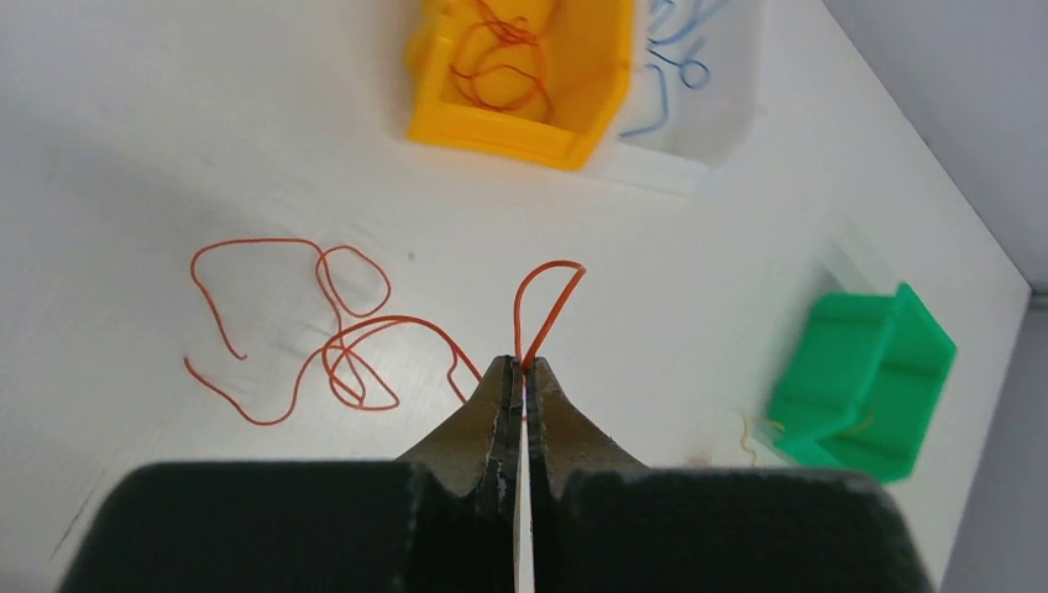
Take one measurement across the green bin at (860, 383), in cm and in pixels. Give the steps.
Actual size ≈ 13.9 cm
Edges: (796, 353), (936, 404)
Size in pixels = √((936 - 796)² + (404 - 353)²) = 149 px
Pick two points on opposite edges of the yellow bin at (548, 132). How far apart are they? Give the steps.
Actual size ≈ 12.6 cm
Edges: (415, 85), (628, 85)
Size in pixels = 628 - 415 = 213 px
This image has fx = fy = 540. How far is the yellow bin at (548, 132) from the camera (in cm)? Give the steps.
Distance = focal length × actual size / size in pixels = 540 × 12.6 / 213 = 31.9 cm
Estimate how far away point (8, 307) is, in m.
0.257
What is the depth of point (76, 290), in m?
0.269
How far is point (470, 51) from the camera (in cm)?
35.3
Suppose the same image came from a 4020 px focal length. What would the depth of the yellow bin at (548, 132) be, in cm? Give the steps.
Distance = focal length × actual size / size in pixels = 4020 × 12.6 / 213 = 237.8 cm
